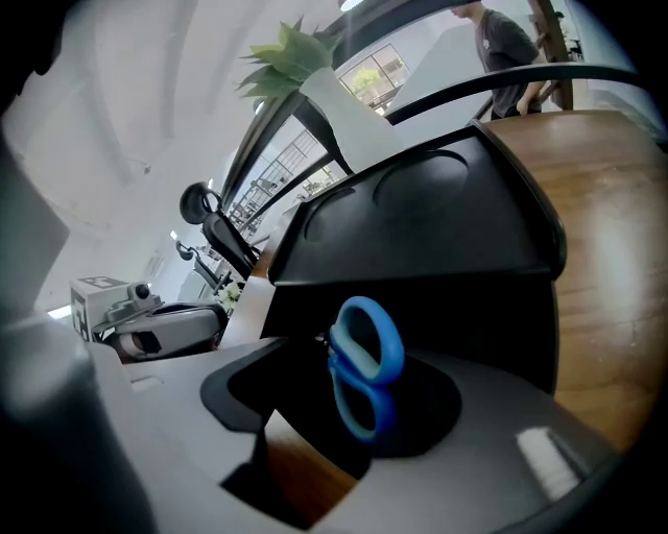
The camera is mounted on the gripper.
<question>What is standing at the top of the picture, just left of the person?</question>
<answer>It's a white vase with green leaves in it.</answer>
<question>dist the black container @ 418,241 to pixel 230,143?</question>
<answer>About 6.55 m.</answer>
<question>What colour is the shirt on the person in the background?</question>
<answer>Dark grey</answer>
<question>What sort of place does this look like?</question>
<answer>It looks like a bright indoor office or workspace with large windows and desk chairs.</answer>
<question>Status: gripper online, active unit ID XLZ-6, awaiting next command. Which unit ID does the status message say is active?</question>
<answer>The active unit ID is XLZ-6.</answer>
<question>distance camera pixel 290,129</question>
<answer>About 5.12 m.</answer>
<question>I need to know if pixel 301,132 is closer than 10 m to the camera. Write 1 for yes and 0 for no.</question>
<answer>1</answer>
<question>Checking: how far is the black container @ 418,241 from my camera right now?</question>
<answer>About 0.10 m.</answer>
